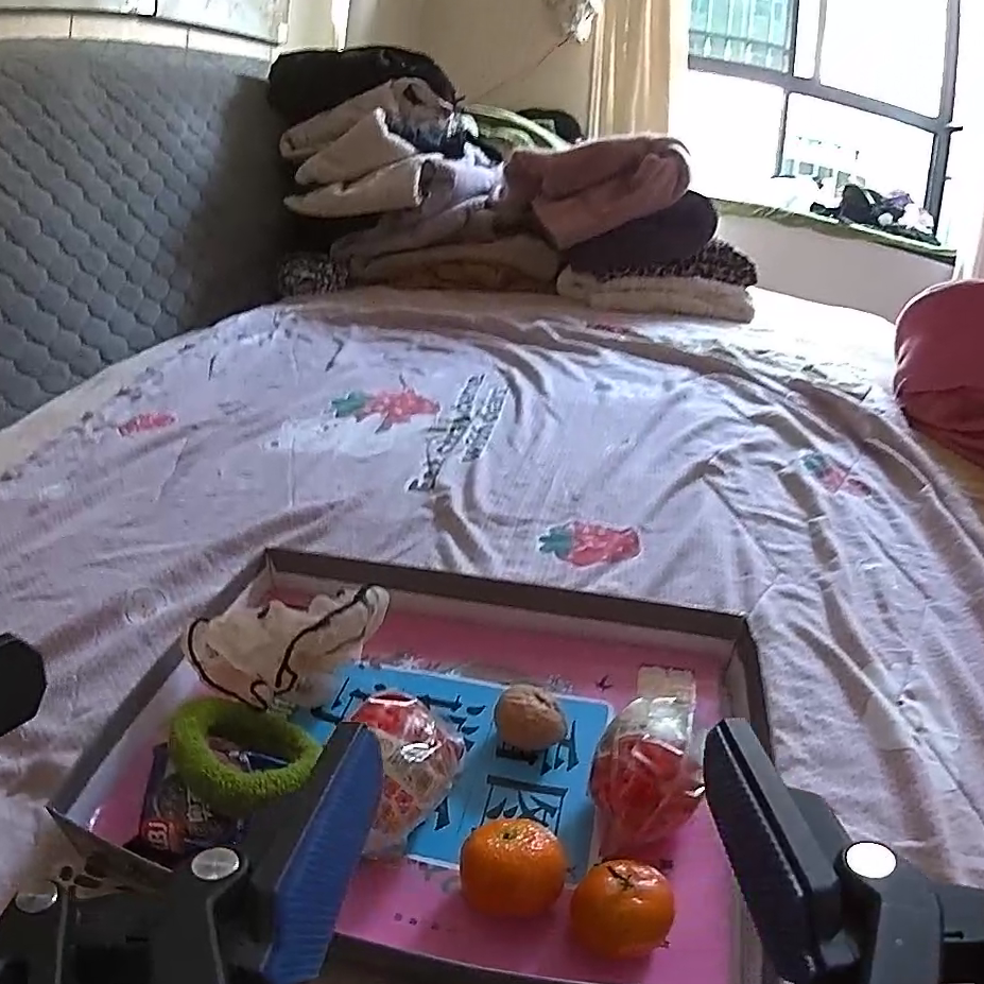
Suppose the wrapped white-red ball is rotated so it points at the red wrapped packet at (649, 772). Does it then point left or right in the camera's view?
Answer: right
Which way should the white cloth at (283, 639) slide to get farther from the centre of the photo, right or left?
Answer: left
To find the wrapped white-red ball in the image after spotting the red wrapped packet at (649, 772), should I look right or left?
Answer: left
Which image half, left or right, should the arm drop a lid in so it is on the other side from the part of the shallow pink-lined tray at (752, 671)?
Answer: left
